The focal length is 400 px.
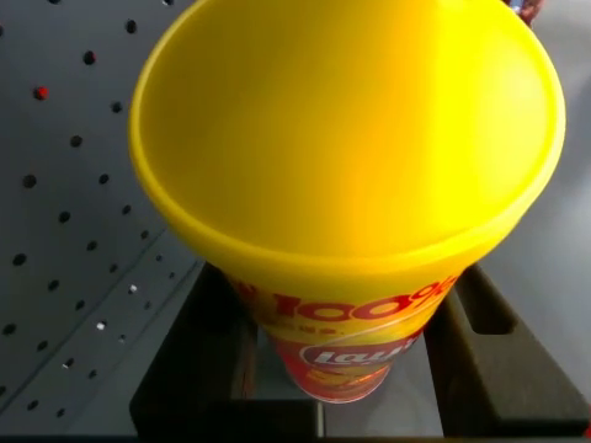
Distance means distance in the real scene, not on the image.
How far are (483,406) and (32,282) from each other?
18.7 centimetres

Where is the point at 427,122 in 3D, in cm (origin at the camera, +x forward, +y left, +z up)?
(5.8, -1.9, 1.4)

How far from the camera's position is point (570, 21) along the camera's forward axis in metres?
0.413

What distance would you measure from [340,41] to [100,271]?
7.68 inches

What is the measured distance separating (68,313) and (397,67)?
0.207 meters

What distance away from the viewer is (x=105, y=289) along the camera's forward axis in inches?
8.80

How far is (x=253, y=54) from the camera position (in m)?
0.064

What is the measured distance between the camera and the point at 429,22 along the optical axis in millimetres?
61

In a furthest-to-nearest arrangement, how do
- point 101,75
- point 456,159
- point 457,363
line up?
point 101,75 > point 457,363 > point 456,159

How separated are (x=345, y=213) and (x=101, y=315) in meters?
0.217

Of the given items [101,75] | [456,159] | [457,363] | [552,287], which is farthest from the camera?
[552,287]

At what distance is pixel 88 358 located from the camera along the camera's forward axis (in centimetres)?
23.3

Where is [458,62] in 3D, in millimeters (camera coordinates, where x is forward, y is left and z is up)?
(62, -25, 25)

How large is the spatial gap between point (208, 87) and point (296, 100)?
14 millimetres

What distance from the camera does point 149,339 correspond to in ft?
0.883

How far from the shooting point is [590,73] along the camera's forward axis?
1.198ft

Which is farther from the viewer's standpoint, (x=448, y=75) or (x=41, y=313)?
(x=41, y=313)

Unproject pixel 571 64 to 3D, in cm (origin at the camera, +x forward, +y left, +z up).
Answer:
(37.5, -26.2, 14.9)

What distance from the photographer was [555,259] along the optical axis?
262 mm

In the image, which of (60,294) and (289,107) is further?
(60,294)

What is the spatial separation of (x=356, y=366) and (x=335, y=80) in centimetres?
6.7

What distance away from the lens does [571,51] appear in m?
0.386

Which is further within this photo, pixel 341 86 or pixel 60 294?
pixel 60 294
